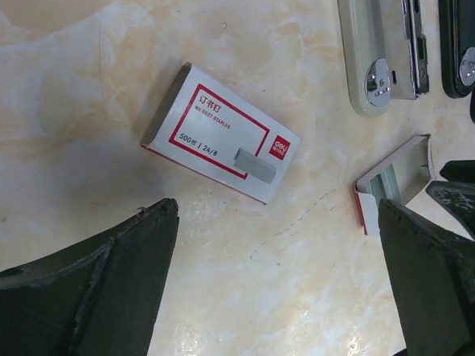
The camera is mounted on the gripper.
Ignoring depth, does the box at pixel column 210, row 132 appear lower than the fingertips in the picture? No.
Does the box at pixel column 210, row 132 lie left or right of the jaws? It's left for the box at pixel column 210, row 132.
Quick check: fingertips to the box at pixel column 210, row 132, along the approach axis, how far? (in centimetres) Roughly 2.4 centimetres.
